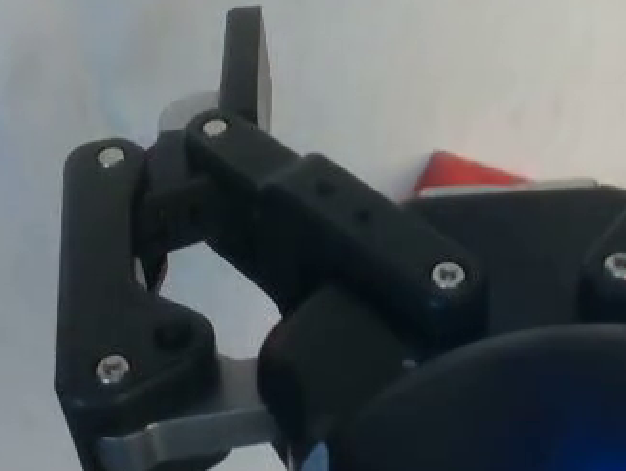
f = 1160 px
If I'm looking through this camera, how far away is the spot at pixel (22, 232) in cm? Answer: 45.8 cm.
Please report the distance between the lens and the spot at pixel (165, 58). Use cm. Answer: 41.0 cm.
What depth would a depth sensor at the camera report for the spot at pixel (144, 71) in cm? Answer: 41.3 cm.
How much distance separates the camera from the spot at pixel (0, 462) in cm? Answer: 54.7 cm.
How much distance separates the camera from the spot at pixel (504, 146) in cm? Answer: 44.1 cm.
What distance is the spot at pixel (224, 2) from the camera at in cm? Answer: 39.7 cm.
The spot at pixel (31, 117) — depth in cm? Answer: 42.4 cm.
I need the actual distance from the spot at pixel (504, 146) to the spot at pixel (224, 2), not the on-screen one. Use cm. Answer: 12.1 cm.
